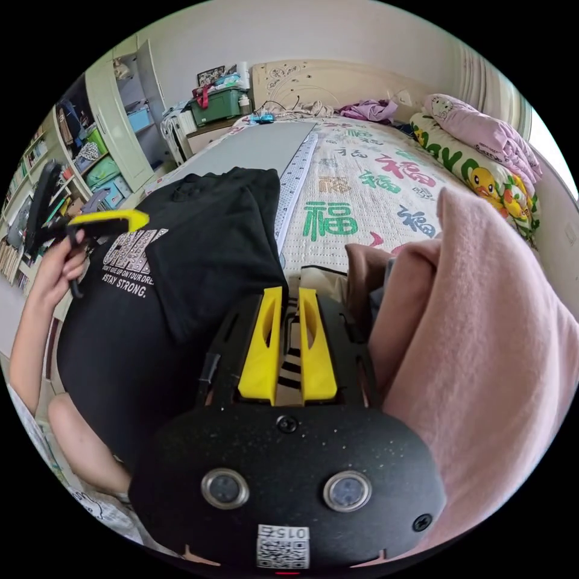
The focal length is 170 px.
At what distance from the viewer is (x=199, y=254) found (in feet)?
0.819

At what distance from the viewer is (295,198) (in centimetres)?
32.8

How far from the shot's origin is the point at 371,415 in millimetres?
45

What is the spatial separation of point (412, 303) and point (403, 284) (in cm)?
1.4

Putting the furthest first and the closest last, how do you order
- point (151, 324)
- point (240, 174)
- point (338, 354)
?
point (240, 174), point (151, 324), point (338, 354)

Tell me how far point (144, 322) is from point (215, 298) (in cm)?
13.9

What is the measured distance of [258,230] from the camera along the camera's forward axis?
250 millimetres

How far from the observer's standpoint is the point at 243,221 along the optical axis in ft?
0.876

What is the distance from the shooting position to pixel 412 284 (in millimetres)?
91

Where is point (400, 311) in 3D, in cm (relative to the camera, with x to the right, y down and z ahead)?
(6.9, 1.0, 9.2)

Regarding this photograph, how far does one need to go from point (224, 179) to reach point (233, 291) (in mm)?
359

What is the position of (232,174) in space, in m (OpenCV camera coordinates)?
(-0.152, -0.327, 0.378)

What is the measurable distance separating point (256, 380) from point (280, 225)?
0.274 meters

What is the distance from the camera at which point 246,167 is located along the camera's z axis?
1.403 feet

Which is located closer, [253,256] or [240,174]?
[253,256]

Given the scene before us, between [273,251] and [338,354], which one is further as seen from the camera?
[273,251]

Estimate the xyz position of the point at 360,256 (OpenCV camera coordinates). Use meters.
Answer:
(0.071, -0.038, 0.155)

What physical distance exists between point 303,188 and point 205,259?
0.272 m

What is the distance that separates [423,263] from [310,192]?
32.9 cm

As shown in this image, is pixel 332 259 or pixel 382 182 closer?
pixel 332 259

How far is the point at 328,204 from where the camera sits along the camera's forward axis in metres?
0.314

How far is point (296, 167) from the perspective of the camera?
401mm

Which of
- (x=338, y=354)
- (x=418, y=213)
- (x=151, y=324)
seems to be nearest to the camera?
(x=338, y=354)
